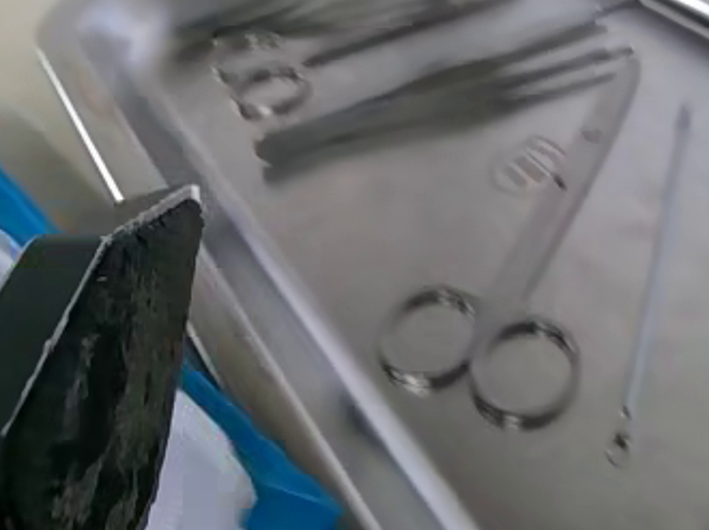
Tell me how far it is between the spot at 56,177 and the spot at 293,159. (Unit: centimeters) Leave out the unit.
6.6
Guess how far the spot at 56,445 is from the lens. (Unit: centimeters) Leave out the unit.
6.6
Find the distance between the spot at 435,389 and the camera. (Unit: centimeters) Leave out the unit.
18.1
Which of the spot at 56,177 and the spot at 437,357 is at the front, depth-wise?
spot at 437,357
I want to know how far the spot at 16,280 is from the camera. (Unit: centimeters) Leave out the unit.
7.1
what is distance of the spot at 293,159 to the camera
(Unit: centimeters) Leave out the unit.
23.7
